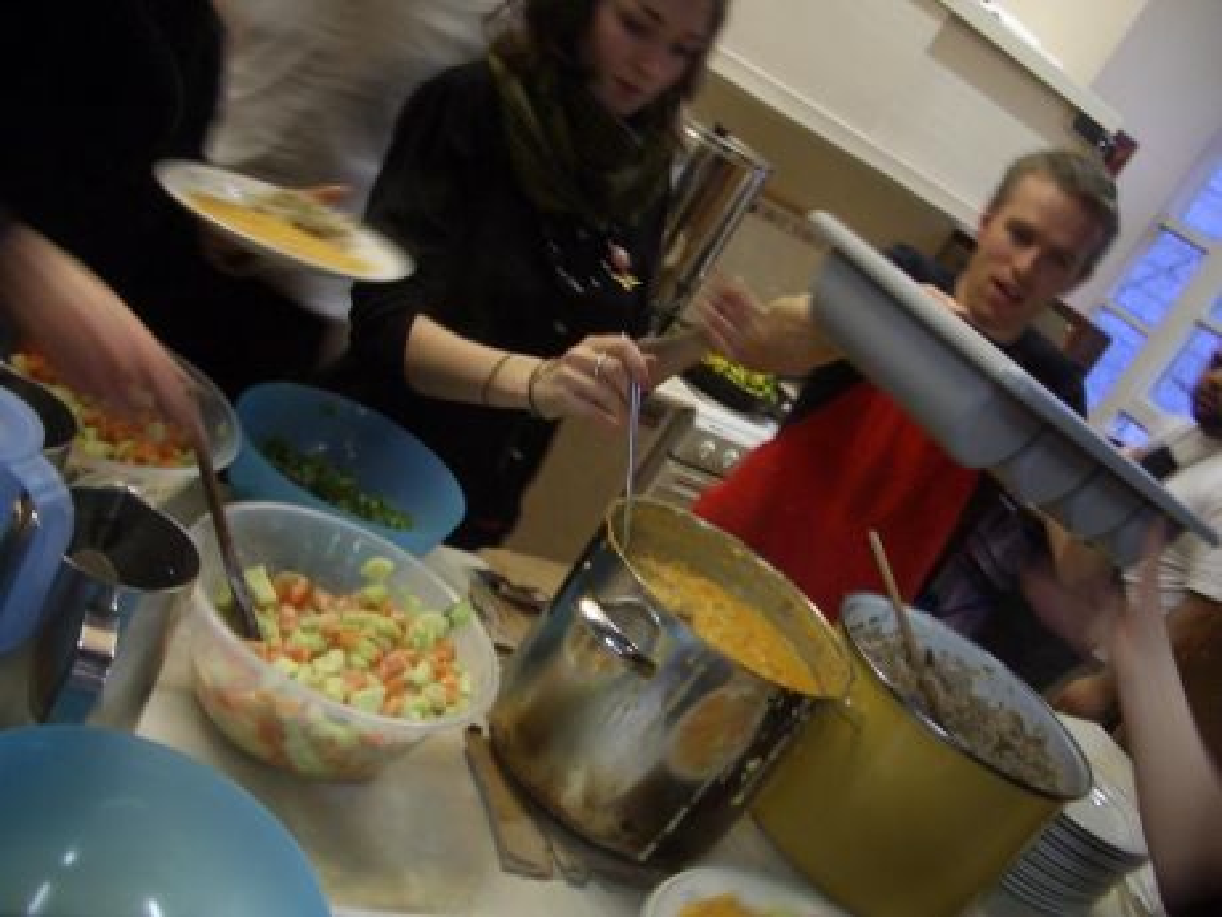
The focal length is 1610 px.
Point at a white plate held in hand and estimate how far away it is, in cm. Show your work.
Pixel: (277, 243)
Edge pixels: (155, 174), (407, 275)
Size in the image = √((407 − 155)² + (275 − 174)²) = 271 px
Actual size ≈ 29.3 cm
Distance = focal length × actual size / size in the image = 1610 × 29.3 / 271 = 174.1 cm
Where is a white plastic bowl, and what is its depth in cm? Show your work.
Pixel: (285, 700)
Edge pixels: (205, 516), (402, 753)
Size in the image = √((402 − 205)² + (753 − 516)²) = 308 px
Actual size ≈ 25.6 cm
Distance = focal length × actual size / size in the image = 1610 × 25.6 / 308 = 133.8 cm
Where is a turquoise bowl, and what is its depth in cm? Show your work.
Pixel: (351, 455)
Edge pixels: (237, 413), (463, 511)
Size in the image = √((463 − 237)² + (511 − 413)²) = 246 px
Actual size ≈ 27.5 cm
Distance = focal length × actual size / size in the image = 1610 × 27.5 / 246 = 180.0 cm
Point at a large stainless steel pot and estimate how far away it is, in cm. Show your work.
Pixel: (654, 692)
Edge pixels: (572, 827), (745, 548)
Size in the image = √((745 − 572)² + (827 − 548)²) = 328 px
Actual size ≈ 29.0 cm
Distance = focal length × actual size / size in the image = 1610 × 29.0 / 328 = 142.3 cm
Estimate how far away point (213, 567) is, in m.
1.386
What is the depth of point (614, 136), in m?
1.992
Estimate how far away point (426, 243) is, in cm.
190.0
